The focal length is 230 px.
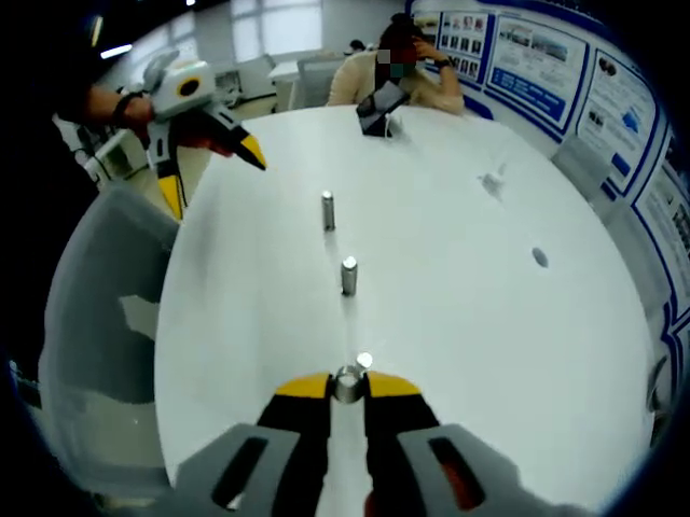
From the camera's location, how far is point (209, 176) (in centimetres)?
38.7

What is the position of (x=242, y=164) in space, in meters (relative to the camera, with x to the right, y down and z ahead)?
(-0.224, -0.218, 0.405)

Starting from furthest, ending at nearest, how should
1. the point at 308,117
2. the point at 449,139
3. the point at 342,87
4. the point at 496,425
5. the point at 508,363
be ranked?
1. the point at 342,87
2. the point at 308,117
3. the point at 449,139
4. the point at 508,363
5. the point at 496,425

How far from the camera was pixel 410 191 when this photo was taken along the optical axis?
352mm

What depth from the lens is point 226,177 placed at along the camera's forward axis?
38.0 cm

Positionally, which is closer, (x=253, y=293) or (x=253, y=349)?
(x=253, y=349)

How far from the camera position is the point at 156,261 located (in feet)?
0.915

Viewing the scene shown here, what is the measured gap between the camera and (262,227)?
302mm

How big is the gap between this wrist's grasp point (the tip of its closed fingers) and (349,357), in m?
0.089

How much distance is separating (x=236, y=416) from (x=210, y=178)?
43.3 cm

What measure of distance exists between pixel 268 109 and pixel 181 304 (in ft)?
11.740

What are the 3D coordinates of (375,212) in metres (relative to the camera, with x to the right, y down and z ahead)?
(0.040, -0.079, 0.321)

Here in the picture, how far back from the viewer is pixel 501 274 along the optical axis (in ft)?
0.871

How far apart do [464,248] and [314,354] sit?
239 millimetres

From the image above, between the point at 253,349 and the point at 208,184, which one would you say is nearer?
the point at 253,349

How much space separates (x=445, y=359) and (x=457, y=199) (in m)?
0.269

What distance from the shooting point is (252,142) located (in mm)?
218

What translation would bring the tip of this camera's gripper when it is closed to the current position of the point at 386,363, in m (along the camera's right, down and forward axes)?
(0.033, 0.033, 0.081)

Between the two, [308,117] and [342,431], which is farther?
[308,117]

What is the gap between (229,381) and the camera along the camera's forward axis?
0.188 meters

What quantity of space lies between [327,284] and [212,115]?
9.79 inches

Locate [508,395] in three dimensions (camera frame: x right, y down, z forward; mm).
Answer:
(180, 145, 177)

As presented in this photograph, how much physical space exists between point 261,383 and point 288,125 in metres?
0.605

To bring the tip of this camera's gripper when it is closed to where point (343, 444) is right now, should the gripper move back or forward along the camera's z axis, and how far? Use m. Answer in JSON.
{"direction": "forward", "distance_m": 0.036}

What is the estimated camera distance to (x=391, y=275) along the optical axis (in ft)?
0.862

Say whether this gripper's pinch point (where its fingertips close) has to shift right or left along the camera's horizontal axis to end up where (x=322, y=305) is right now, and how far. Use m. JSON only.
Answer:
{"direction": "left", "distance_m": 0.031}

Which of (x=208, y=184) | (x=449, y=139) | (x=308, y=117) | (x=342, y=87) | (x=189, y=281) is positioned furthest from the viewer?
(x=342, y=87)
